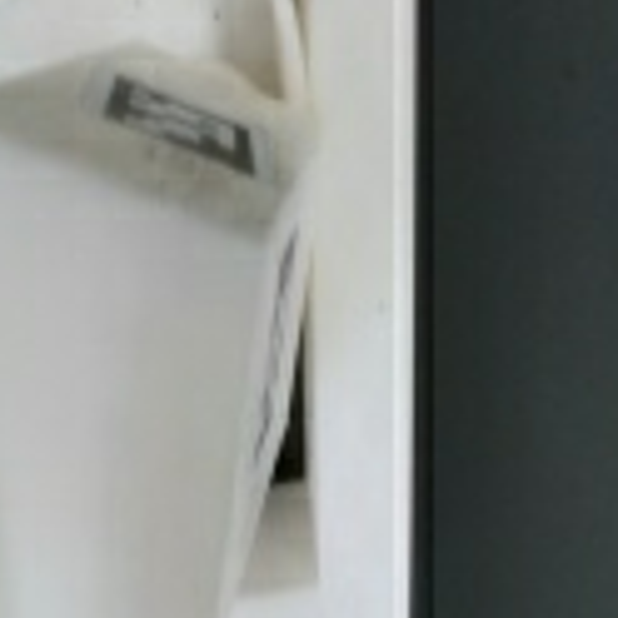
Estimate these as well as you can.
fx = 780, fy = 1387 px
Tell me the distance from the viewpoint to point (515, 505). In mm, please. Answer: 201 millimeters
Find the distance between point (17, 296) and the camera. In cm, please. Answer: 8.8 centimeters
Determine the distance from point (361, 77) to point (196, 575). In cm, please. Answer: 7.1 centimeters
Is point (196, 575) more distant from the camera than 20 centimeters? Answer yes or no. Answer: no
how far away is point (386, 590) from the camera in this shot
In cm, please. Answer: 16.8 centimeters
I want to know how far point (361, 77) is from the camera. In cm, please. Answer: 14.7 centimeters
